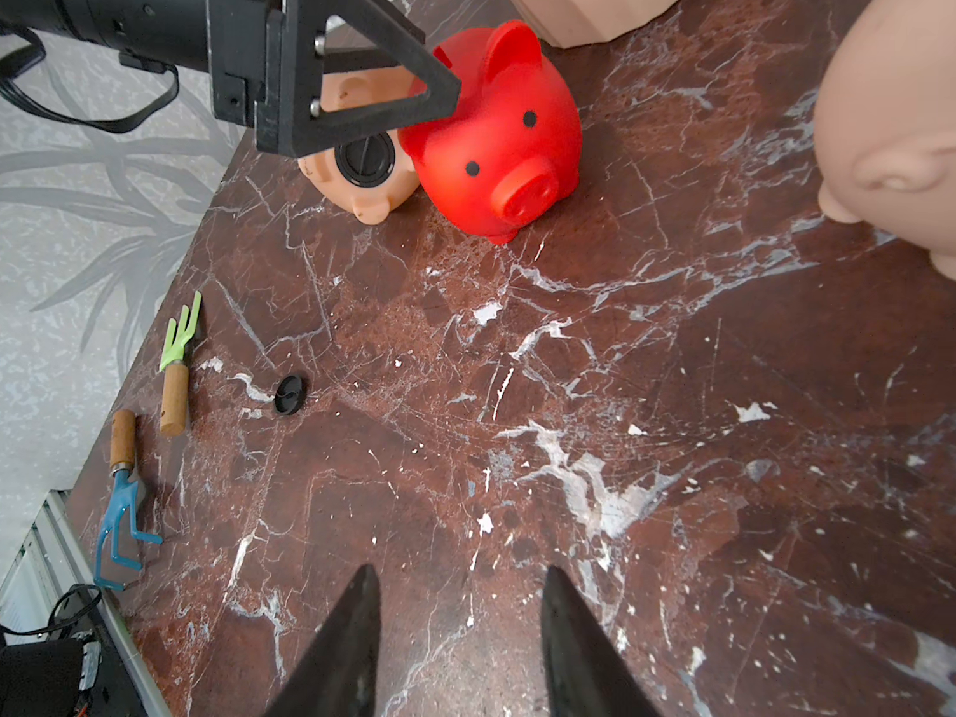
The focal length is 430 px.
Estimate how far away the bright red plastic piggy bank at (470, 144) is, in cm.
23.1
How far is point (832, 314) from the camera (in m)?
0.19
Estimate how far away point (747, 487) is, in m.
0.18
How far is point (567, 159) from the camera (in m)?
0.25
